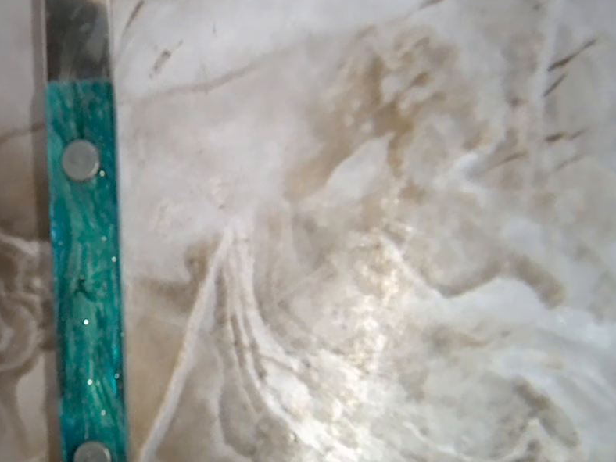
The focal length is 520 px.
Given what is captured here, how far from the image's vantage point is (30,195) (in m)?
0.083

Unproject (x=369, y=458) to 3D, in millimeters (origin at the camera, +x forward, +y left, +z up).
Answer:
(98, -10, -38)

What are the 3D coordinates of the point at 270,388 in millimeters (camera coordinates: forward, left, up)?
(94, 7, -26)

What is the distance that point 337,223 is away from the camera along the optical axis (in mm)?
99

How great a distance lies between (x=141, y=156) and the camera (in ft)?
0.294

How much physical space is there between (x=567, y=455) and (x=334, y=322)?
0.151 ft

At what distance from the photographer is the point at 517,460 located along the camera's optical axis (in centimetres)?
10.6

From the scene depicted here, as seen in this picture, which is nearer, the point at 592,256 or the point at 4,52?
the point at 4,52

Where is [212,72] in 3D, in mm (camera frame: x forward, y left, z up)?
(94, 17, 26)

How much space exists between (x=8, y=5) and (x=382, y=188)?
7.2 centimetres

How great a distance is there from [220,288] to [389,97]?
42 mm

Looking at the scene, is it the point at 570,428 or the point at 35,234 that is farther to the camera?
the point at 570,428

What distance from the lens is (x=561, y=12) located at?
11.2 centimetres

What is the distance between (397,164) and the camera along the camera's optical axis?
4.04 inches

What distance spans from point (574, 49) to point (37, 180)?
0.094m

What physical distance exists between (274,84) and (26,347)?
61mm

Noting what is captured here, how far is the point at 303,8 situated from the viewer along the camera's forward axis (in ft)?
0.326

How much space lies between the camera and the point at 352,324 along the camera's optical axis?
0.324ft

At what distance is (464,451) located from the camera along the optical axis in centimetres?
10.3

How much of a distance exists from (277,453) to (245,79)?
6.2 cm
